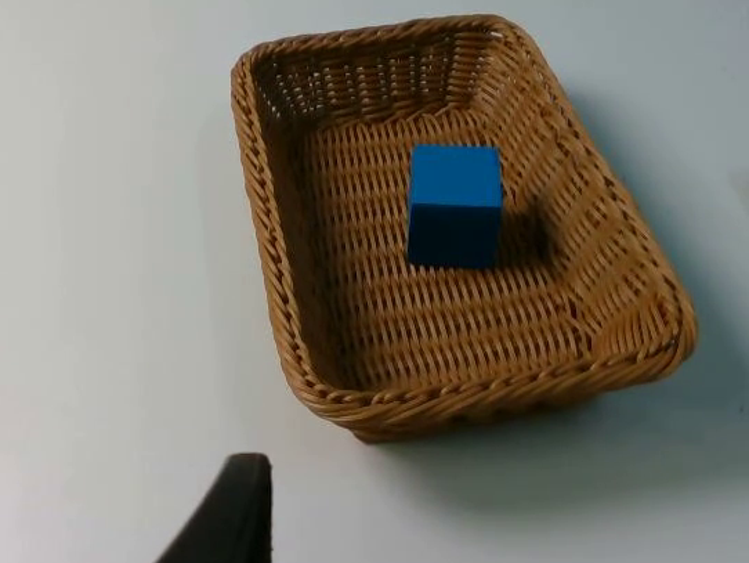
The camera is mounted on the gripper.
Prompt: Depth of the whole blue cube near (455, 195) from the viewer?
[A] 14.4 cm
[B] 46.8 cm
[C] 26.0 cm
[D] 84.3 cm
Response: B

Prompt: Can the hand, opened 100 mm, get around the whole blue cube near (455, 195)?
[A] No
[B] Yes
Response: B

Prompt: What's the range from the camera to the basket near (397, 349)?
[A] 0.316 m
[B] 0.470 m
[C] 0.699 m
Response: B

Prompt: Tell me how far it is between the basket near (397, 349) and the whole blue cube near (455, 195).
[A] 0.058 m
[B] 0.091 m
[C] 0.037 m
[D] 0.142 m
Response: B

